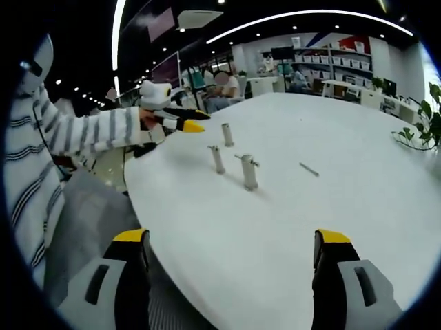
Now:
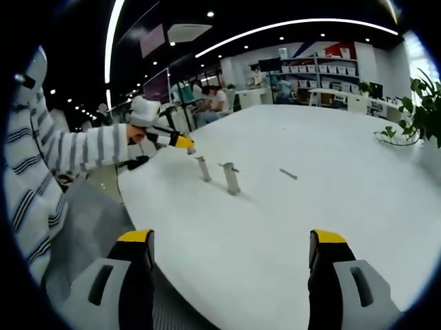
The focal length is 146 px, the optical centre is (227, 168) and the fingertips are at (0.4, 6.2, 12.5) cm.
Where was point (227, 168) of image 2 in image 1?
[245, 160]
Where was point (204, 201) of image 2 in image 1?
[215, 194]
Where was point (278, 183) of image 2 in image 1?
[297, 179]
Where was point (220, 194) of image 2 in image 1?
[233, 188]
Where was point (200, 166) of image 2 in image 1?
[214, 156]
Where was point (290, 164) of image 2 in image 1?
[308, 158]
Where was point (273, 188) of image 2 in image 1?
[293, 185]
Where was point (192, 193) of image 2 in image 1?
[203, 185]
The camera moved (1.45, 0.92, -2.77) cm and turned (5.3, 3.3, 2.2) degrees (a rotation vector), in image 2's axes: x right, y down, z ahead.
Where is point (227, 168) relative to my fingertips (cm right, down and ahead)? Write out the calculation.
In image 1: (245, 160)
Lens distortion: small
With the camera's turn undone = (245, 160) rotated by (-5.3, -3.3, -2.2) degrees = (236, 173)
Disparity in x = 236 - 227 = 9 px, too small to triangulate
Depth: about 25.7 cm
Right of the camera = (x - centre x) * depth / focal length = (227 - 227) * 25.7 / 146 = 0.0 cm
Down from the camera = (y - centre y) * depth / focal length = (168 - 168) * 25.7 / 146 = 0.0 cm
Offset = (right, down, depth) - fingertips = (0.0, 0.0, 25.7) - (0.4, 6.2, 12.5) = (-0.4, -6.2, 13.2) cm
Between the fingers? no
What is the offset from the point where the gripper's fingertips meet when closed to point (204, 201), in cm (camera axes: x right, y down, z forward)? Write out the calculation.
In image 1: (215, 194)
Lens distortion: too large to triangulate
Depth: about 28.7 cm
Right of the camera: about -4.7 cm
Down from the camera: about 6.8 cm
Offset = (right, down, depth) - fingertips = (-4.7, 6.8, 28.7) - (0.4, 6.2, 12.5) = (-5.1, 0.6, 16.2) cm
Between the fingers? no
